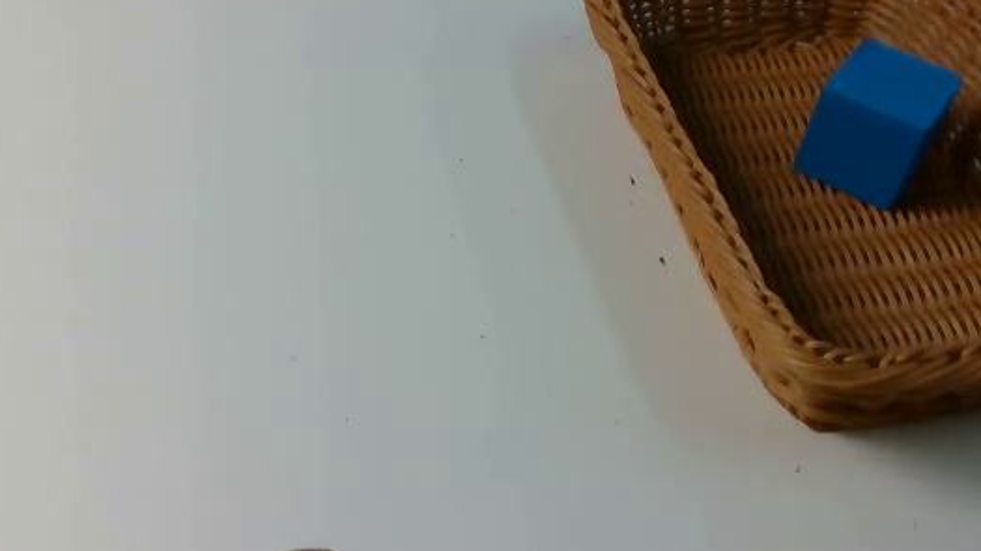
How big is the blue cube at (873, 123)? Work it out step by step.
Real span ≈ 6.9 cm
Opposite edges: (843, 190), (907, 53)
Span in the image = √((907 - 843)² + (190 - 53)²) = 151 px
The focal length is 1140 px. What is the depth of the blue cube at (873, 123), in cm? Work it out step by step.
Depth = focal length · real span / span in the image = 1140 · 6.9 / 151 = 52.1 cm
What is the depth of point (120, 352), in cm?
50.3
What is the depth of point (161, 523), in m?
0.448
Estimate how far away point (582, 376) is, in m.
0.498
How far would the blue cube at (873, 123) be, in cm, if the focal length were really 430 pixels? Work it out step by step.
Depth = focal length · real span / span in the image = 430 · 6.9 / 151 = 19.6 cm
